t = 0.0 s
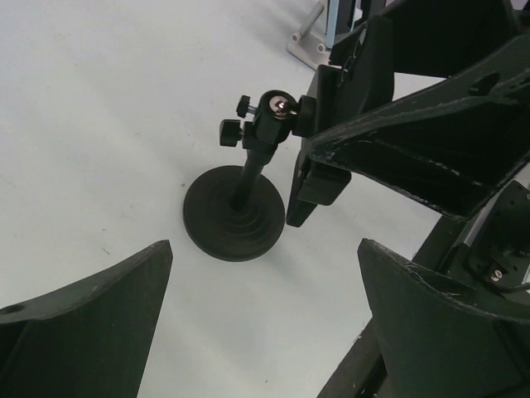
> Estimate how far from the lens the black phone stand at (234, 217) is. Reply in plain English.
The camera's distance to the black phone stand at (234, 217) comes out to 34.4 centimeters.
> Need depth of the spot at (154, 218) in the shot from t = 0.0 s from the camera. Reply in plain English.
The estimated depth of the spot at (154, 218) in the shot from t = 0.0 s from the camera is 33.9 centimeters.
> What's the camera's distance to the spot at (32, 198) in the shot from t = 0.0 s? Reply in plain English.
The estimated depth of the spot at (32, 198) in the shot from t = 0.0 s from the camera is 31.7 centimeters.
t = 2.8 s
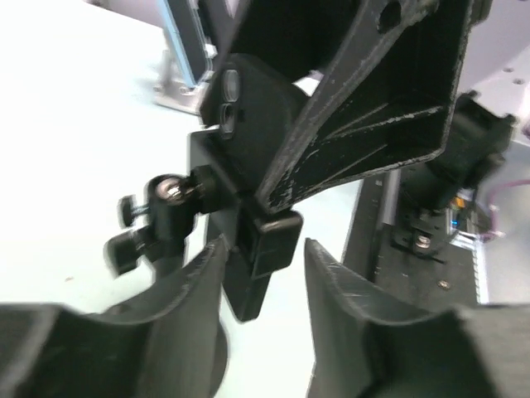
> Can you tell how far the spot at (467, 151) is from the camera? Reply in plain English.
The camera's distance to the spot at (467, 151) comes out to 34.0 centimeters.
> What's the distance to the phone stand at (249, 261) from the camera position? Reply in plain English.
The camera is separated from the phone stand at (249, 261) by 16.3 centimeters.
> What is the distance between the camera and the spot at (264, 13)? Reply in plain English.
Relative to the camera, the spot at (264, 13) sits at a depth of 16.9 centimeters.
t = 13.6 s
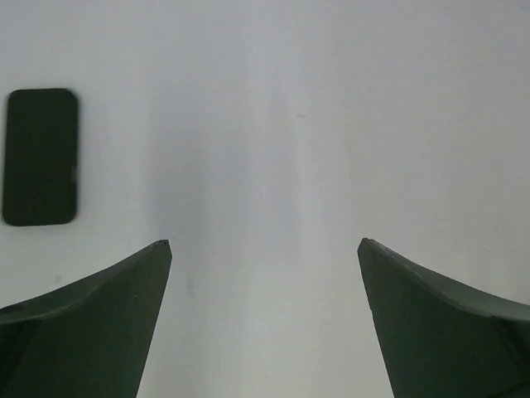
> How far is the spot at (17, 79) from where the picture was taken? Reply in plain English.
From where the picture was taken, the spot at (17, 79) is about 36.1 centimeters away.
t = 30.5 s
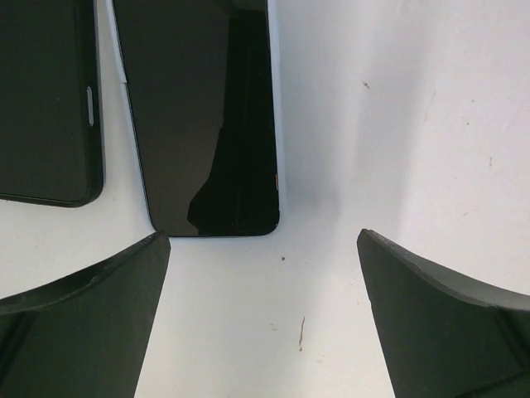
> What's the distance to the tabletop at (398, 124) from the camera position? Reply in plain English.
Seen from the camera, the tabletop at (398, 124) lies at a depth of 15.4 centimeters.
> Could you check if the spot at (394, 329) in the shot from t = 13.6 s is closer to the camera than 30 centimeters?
Yes
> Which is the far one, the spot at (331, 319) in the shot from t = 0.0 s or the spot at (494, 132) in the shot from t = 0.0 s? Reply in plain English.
Looking at the spot at (331, 319) in the shot from t = 0.0 s and the spot at (494, 132) in the shot from t = 0.0 s, the one further back is the spot at (331, 319) in the shot from t = 0.0 s.
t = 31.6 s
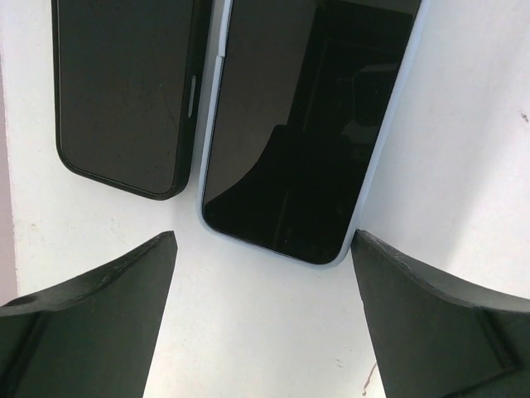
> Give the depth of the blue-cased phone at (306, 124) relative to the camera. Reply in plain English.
The range from the camera to the blue-cased phone at (306, 124) is 13.1 centimeters.
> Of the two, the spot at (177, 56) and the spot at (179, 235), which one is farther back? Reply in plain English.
In terms of distance to the camera, between the spot at (177, 56) and the spot at (179, 235) the larger belongs to the spot at (179, 235).
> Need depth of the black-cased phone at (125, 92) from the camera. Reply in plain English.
From the lens, the black-cased phone at (125, 92) is about 14.5 centimeters away.
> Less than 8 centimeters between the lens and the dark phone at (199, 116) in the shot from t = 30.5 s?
No
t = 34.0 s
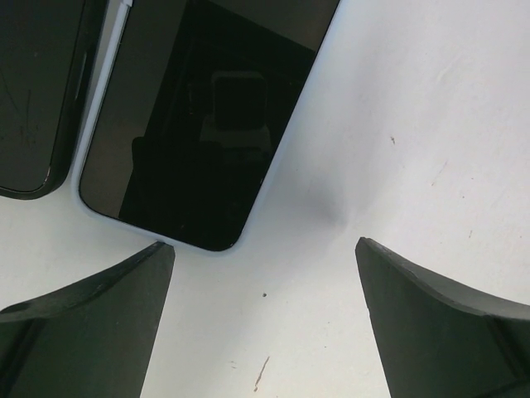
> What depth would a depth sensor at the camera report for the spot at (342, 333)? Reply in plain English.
The depth of the spot at (342, 333) is 17.9 centimeters.
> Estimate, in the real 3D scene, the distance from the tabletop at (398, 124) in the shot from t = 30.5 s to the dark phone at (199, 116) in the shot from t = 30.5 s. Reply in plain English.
Measured in 3D, the distance from the tabletop at (398, 124) in the shot from t = 30.5 s to the dark phone at (199, 116) in the shot from t = 30.5 s is 9.5 centimeters.
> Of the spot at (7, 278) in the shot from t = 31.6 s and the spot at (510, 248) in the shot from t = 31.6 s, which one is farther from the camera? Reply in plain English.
Between the spot at (510, 248) in the shot from t = 31.6 s and the spot at (7, 278) in the shot from t = 31.6 s, the greater distance from the camera belongs to the spot at (7, 278) in the shot from t = 31.6 s.
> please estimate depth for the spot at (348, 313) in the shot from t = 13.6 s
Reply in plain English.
Relative to the camera, the spot at (348, 313) in the shot from t = 13.6 s sits at a depth of 35.1 centimeters.
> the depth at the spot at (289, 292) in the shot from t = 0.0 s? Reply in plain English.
Judging by eye, the spot at (289, 292) in the shot from t = 0.0 s is 33.8 centimeters from the camera.
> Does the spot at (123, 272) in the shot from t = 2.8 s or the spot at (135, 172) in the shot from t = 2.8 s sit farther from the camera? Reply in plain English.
Of the spot at (123, 272) in the shot from t = 2.8 s and the spot at (135, 172) in the shot from t = 2.8 s, the one sitting further away is the spot at (135, 172) in the shot from t = 2.8 s.
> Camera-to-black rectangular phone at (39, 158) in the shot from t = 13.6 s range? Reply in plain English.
The distance from the camera to the black rectangular phone at (39, 158) in the shot from t = 13.6 s is 34.4 centimeters.
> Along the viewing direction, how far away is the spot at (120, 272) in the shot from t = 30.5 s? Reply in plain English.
Seen from the camera, the spot at (120, 272) in the shot from t = 30.5 s lies at a depth of 10.3 centimeters.
